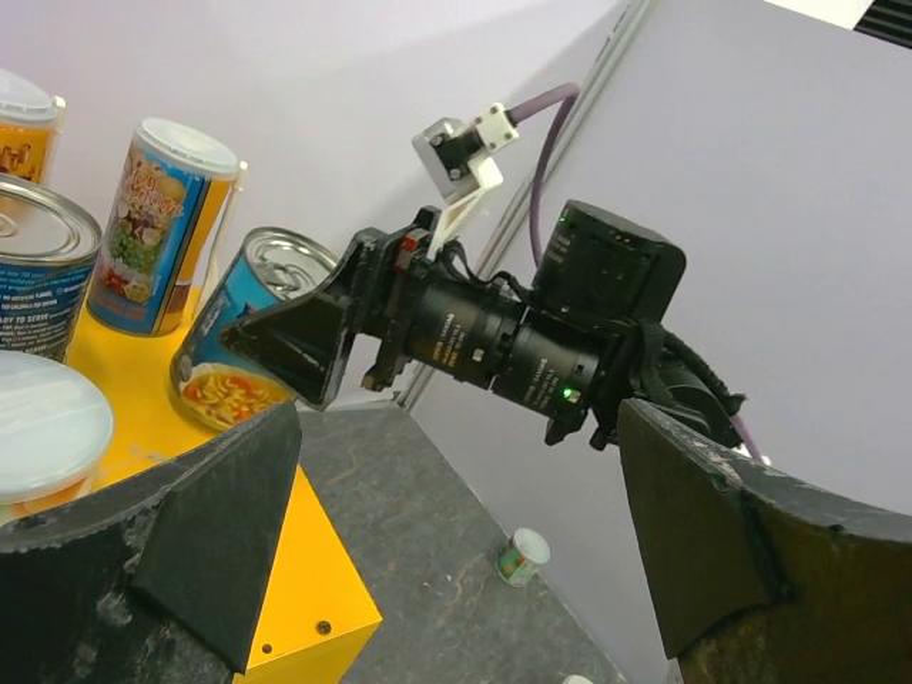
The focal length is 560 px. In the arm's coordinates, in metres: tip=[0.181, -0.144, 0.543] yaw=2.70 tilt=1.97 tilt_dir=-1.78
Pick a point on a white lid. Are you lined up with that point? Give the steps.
White lid: at (54, 413)
Going straight down, the gripper lands: below the image
Offset right in the image ≈ -0.121 m
Offset up in the image ≈ 0.055 m
Image right, in the arm's axes = (cos(yaw), sin(yaw)) = (cos(2.70), sin(2.70)) = (-0.904, 0.427)
Image up, in the arm's axes = (-sin(yaw), cos(yaw)) = (-0.427, -0.904)
Move = offset right × image right + offset up × image up = -0.121 × (-0.904, 0.427) + 0.055 × (-0.427, -0.904) = (0.086, -0.101) m
New position = tip + move = (0.181, -0.144) + (0.086, -0.101) = (0.267, -0.245) m
Distance to move = √(0.086² + (-0.101)²) = 0.133 m
Lined up (within 0.02 m)? 0.133 ≥ 0.02, so no
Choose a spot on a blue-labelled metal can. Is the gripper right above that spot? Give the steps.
Blue-labelled metal can: at (280, 264)
Going straight down, the gripper lands: below the image
Offset right in the image ≈ -0.087 m
Offset up in the image ≈ 0.194 m
Image right, in the arm's axes = (cos(yaw), sin(yaw)) = (cos(2.70), sin(2.70)) = (-0.904, 0.427)
Image up, in the arm's axes = (-sin(yaw), cos(yaw)) = (-0.427, -0.904)
Move = offset right × image right + offset up × image up = -0.087 × (-0.904, 0.427) + 0.194 × (-0.427, -0.904) = (-0.004, -0.213) m
New position = tip + move = (0.181, -0.144) + (-0.004, -0.213) = (0.177, -0.357) m
Distance to move = √((-0.004)² + (-0.213)²) = 0.213 m
Lined up (within 0.02 m)? 0.213 ≥ 0.02, so no
